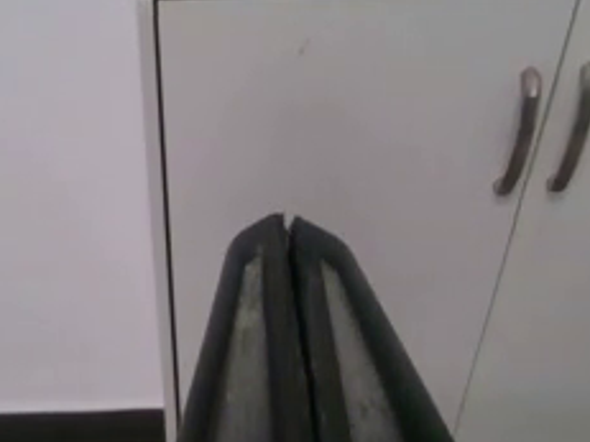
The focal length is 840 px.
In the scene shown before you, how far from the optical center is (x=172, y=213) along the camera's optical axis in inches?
21.07

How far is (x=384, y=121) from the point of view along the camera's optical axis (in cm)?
52.5

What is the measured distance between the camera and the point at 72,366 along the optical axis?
3.301 ft

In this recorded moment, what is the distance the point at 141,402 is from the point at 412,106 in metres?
0.670

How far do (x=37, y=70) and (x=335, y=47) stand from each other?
38.5 centimetres

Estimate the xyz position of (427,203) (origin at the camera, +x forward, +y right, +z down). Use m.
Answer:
(0.570, 0.087, -0.011)

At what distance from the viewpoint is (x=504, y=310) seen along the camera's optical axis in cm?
64.7

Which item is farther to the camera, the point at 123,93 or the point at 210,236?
the point at 123,93

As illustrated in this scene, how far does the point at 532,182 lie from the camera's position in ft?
1.884

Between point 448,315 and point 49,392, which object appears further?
point 49,392

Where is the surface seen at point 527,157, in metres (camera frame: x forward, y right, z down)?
(0.551, 0.146, -0.040)

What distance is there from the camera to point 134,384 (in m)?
1.038

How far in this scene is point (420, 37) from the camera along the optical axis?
494 mm

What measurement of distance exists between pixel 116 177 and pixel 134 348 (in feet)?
0.821

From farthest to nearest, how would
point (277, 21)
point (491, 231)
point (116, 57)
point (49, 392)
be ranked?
point (49, 392), point (116, 57), point (491, 231), point (277, 21)

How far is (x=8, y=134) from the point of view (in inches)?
31.65

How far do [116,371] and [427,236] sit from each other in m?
0.563

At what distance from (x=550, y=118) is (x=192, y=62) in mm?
229

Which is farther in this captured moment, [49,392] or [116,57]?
[49,392]

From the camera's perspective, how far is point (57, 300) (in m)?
0.939

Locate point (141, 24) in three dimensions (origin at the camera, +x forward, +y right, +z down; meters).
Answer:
(0.453, -0.083, -0.105)

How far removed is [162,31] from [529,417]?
1.566ft

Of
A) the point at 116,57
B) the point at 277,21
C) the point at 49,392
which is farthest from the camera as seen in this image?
the point at 49,392
